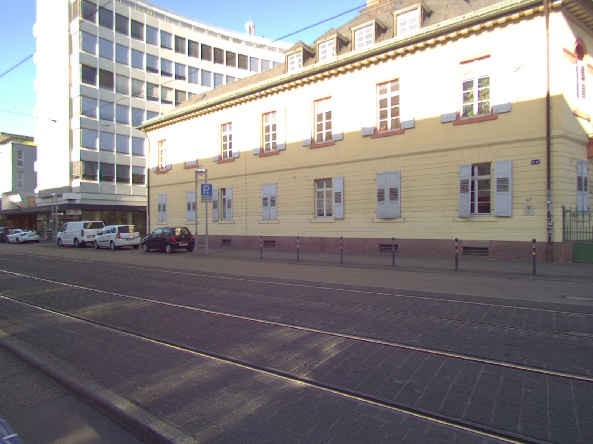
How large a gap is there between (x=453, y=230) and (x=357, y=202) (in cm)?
438

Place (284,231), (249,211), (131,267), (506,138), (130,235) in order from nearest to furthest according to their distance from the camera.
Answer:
(131,267)
(506,138)
(284,231)
(249,211)
(130,235)

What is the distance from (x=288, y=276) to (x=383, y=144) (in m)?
8.91

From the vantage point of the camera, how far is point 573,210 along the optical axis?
13187 mm

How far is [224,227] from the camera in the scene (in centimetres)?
2313

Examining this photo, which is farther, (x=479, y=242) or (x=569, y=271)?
(x=479, y=242)

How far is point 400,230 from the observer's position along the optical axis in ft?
54.2

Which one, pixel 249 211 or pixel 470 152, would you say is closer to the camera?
pixel 470 152

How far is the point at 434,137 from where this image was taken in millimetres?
15672

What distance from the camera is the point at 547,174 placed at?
13523mm

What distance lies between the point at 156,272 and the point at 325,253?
8.99m

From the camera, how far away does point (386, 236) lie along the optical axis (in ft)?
55.5

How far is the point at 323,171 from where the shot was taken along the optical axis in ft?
61.7

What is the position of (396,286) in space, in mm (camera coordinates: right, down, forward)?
(2374, 1488, 8970)

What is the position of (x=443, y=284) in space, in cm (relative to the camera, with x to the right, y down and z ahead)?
(360, 149, 932)

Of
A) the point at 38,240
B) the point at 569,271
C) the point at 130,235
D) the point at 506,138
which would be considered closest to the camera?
the point at 569,271

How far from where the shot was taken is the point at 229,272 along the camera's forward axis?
1200 cm

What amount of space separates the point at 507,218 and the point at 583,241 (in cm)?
262

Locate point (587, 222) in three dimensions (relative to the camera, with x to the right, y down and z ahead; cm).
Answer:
(1085, 0, 1453)

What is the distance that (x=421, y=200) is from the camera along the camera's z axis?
631 inches

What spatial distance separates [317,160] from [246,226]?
19.6 feet

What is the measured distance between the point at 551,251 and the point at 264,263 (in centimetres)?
1029
